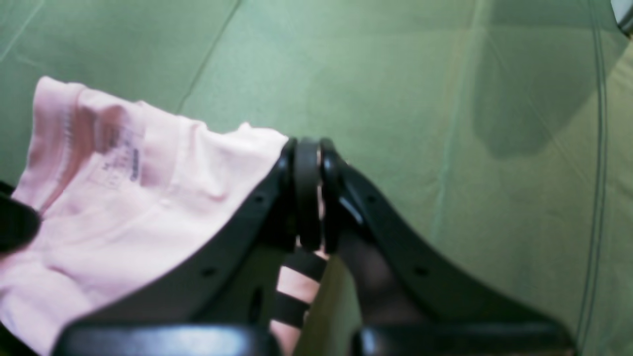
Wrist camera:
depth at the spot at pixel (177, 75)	25.9 centimetres.
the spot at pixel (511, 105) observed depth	24.6 centimetres.
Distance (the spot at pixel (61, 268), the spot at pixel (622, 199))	41.8 centimetres.
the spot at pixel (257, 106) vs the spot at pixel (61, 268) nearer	The spot at pixel (61, 268).
